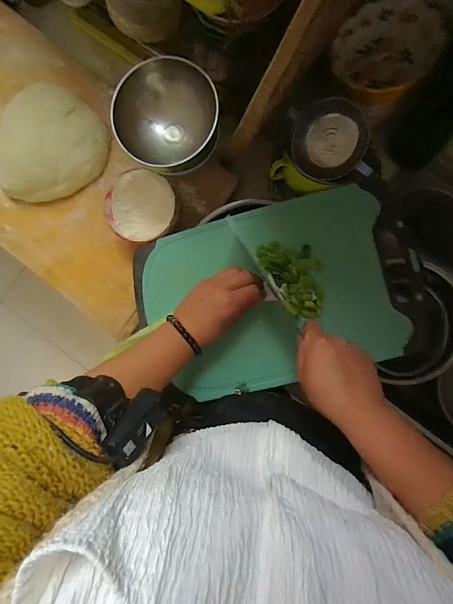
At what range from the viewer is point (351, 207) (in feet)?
1.524

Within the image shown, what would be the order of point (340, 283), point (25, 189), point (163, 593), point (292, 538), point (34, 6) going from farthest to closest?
point (34, 6) → point (25, 189) → point (340, 283) → point (292, 538) → point (163, 593)

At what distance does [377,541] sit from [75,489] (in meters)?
0.236

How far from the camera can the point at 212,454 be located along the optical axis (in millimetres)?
301

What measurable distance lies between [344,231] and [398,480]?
334 mm

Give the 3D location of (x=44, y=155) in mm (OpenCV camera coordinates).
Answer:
(-307, -248, 516)

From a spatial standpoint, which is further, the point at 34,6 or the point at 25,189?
the point at 34,6

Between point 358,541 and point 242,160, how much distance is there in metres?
0.541

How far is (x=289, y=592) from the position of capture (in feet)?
0.546

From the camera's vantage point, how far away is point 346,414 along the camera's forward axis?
0.329 m

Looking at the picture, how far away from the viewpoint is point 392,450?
0.995 ft

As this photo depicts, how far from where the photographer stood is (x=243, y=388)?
0.482m

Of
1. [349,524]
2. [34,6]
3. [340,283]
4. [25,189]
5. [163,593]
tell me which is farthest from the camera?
[34,6]

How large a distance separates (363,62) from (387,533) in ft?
1.872

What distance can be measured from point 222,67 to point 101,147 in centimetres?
25.0

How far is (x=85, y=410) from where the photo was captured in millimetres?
292

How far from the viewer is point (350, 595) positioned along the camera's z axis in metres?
0.174

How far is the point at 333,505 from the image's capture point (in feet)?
0.759

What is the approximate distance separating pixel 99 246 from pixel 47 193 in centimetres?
12.5

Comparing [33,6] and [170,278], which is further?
[33,6]

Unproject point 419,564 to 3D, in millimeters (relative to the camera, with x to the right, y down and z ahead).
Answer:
(125, 169, 197)

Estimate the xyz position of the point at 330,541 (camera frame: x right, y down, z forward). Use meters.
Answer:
(0.068, 0.156, 0.199)

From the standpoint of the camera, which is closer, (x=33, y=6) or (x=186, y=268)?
(x=186, y=268)
